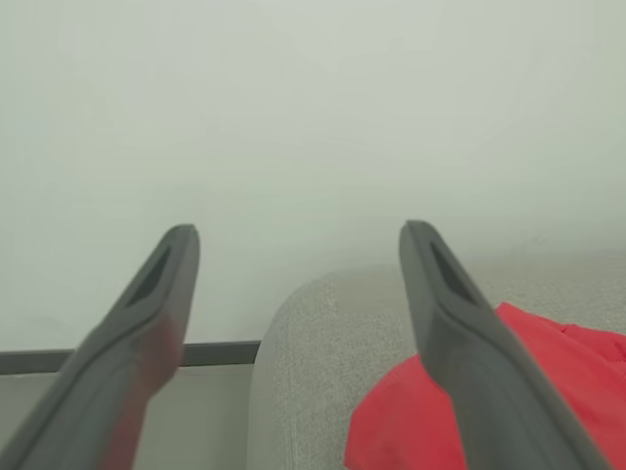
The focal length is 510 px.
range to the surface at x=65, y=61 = 0.61 metres.
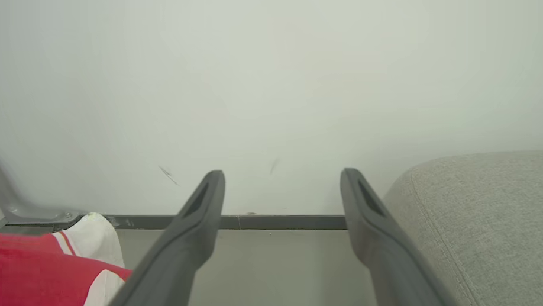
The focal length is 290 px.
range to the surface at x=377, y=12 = 0.54 metres.
